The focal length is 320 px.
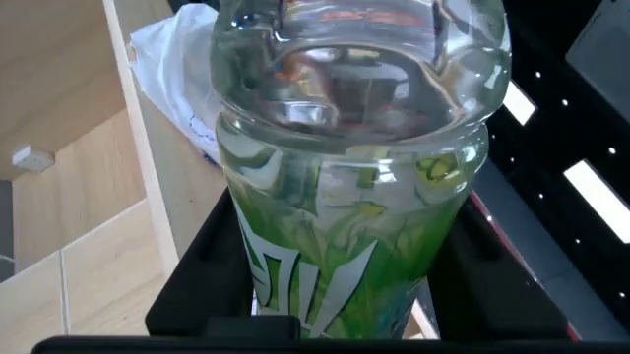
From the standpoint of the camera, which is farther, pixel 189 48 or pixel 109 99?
pixel 109 99

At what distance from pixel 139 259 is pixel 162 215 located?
5.1 cm

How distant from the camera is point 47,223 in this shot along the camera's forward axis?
117.6 cm

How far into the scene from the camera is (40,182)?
123.2cm

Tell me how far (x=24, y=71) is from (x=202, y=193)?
2.874 feet

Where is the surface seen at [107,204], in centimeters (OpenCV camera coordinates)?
(-68.5, 8.7, 109.4)

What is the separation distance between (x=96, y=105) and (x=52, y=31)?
261 millimetres

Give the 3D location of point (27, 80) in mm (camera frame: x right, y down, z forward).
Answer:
(-810, -280, 929)

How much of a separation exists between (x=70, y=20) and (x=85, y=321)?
870mm

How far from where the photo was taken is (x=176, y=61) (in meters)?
0.487

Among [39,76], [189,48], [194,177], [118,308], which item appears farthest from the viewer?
[39,76]

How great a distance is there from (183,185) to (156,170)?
1.54 inches

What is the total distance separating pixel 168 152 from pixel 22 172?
3.705 ft

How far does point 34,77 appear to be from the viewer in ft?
3.056

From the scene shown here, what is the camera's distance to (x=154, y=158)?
376 millimetres

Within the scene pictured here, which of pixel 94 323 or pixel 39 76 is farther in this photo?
pixel 39 76

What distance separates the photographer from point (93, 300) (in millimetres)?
352

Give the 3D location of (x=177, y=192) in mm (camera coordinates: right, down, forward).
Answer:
(-157, 17, 381)

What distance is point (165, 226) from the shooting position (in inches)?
13.42

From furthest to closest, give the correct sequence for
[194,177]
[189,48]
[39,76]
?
[39,76] → [189,48] → [194,177]

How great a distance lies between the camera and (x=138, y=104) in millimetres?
419

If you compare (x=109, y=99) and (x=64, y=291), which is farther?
(x=109, y=99)

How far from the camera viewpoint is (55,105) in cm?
102.1
